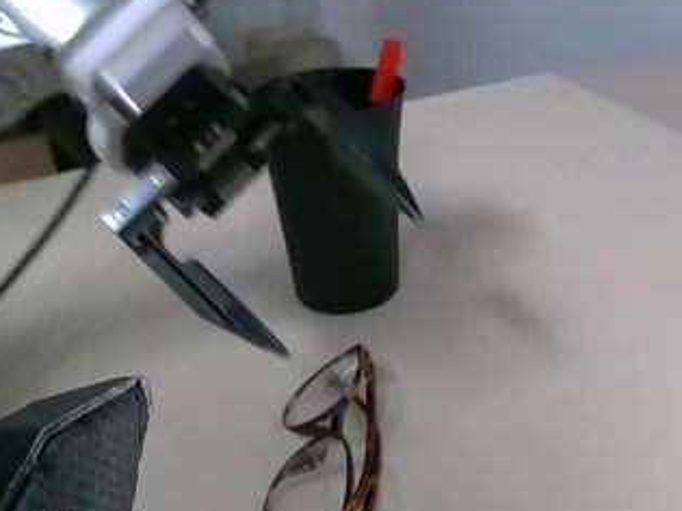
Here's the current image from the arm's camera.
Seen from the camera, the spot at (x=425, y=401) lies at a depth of 39.8 centimetres.
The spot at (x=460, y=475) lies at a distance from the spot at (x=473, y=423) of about 3.5 centimetres.
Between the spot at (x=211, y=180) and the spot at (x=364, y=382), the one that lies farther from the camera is the spot at (x=364, y=382).
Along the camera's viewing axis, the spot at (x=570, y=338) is 43.8 centimetres out.
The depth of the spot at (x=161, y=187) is 33.3 centimetres.
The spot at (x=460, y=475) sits 35.2 centimetres from the camera.
